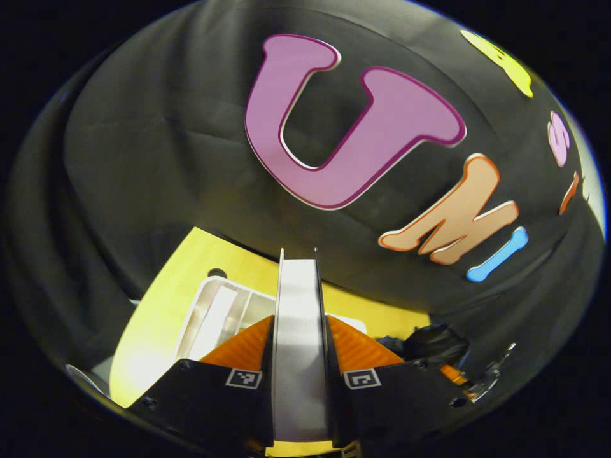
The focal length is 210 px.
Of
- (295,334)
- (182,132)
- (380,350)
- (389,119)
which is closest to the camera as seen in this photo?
(380,350)

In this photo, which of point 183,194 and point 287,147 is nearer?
point 287,147

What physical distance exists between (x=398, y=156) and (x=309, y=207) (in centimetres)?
25.3

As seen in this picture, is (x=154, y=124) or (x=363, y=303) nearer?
(x=154, y=124)

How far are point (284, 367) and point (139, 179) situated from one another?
0.52 metres

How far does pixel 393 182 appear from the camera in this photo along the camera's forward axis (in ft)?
1.18

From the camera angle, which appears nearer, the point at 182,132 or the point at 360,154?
the point at 360,154

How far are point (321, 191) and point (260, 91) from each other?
23.3 cm

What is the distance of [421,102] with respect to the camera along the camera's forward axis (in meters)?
0.15

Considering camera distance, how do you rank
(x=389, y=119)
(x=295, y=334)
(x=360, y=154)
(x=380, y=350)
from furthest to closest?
(x=360, y=154), (x=389, y=119), (x=295, y=334), (x=380, y=350)

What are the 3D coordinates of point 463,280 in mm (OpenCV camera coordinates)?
(583, 210, 565)

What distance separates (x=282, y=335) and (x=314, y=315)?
0.03 meters

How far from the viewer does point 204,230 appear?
0.59 m

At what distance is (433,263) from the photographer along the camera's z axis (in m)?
0.50

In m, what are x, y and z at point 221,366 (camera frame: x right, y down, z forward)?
(-0.039, 0.072, 0.068)

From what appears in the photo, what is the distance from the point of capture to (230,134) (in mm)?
341

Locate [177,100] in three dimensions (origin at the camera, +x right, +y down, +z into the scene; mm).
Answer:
(-249, -289, 263)

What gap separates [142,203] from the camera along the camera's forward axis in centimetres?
40.9

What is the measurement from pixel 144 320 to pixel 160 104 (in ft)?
1.77

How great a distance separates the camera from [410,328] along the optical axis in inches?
28.96

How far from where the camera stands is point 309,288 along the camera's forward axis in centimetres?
15.0

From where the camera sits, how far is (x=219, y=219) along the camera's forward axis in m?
0.54

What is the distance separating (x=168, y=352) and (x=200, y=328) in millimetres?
255
